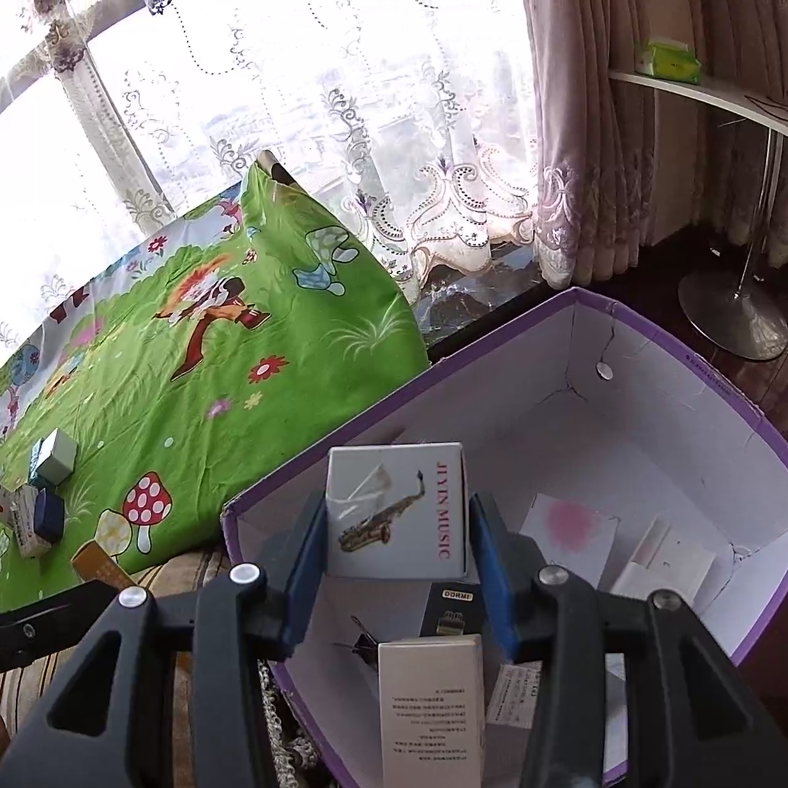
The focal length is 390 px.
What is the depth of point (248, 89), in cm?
51.6
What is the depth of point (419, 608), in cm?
25.8
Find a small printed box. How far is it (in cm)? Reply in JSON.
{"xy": [396, 500], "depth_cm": 10.8}
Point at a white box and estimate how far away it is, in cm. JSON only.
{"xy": [428, 679], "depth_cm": 15.9}
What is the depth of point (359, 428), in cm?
24.5
